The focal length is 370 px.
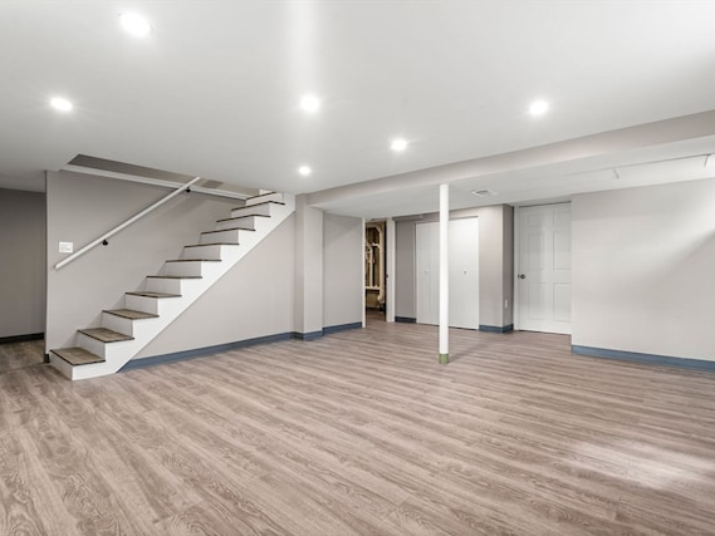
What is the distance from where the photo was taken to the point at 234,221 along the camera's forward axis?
5939 millimetres

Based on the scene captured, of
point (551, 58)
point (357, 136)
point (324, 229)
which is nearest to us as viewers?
point (551, 58)

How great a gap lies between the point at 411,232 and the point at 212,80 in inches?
230

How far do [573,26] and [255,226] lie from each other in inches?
182

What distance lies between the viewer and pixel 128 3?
66.9 inches

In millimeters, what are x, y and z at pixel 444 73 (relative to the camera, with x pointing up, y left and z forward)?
(1208, -539, 2272)

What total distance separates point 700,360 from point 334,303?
506 centimetres

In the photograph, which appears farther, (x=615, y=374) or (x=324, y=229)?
(x=324, y=229)

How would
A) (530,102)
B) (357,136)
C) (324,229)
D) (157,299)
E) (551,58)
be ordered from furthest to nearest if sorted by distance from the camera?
(324,229)
(157,299)
(357,136)
(530,102)
(551,58)

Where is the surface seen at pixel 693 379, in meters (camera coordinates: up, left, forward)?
(-1.14, -3.44, 3.67)

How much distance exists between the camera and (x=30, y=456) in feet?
7.60

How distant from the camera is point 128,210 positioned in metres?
5.15

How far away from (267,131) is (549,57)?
2.23m

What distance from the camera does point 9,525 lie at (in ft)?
5.54

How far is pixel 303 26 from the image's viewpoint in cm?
184

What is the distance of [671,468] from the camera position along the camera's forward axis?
80.1 inches

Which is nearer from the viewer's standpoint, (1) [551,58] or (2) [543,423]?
(1) [551,58]

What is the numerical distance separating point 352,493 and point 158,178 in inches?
200

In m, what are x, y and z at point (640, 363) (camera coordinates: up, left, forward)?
(-1.16, -3.43, 4.37)

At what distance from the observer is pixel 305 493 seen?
188cm

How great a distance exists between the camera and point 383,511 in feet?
5.68

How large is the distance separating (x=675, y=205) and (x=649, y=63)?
2.93 m
